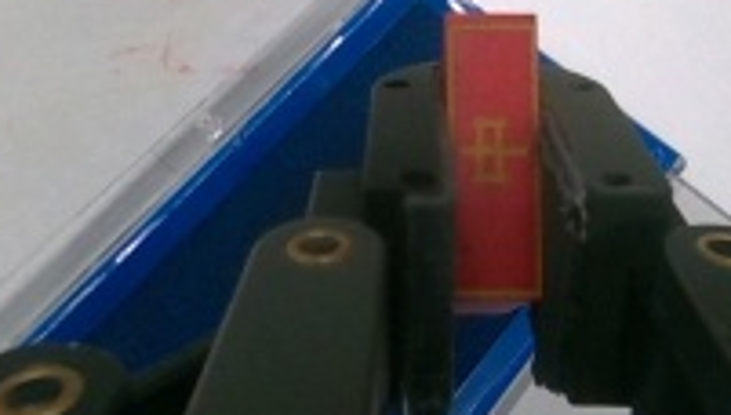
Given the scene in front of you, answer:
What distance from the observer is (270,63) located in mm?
205

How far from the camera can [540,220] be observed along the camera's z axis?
0.332 ft

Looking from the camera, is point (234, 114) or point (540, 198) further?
point (234, 114)

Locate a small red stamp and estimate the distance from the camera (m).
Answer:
(492,158), 0.103 m

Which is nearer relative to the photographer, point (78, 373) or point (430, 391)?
point (78, 373)

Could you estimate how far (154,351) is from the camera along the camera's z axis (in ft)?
0.55

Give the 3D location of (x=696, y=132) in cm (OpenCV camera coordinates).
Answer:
(8.7, -2.0, 20.1)

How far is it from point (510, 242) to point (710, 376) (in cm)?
3.9

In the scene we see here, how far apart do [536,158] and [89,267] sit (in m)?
0.11

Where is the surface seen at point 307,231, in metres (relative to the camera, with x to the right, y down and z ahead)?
(-0.006, 0.002, 0.083)

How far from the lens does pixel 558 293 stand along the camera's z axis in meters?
0.09

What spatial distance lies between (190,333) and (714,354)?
0.401 feet

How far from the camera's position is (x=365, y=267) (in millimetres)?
77

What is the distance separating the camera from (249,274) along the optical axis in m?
0.08

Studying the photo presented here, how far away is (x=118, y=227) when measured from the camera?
0.19 metres

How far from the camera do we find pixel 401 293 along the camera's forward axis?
0.287 feet

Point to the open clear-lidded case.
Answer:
(256, 183)

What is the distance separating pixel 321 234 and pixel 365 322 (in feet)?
0.05

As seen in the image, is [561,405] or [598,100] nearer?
[598,100]
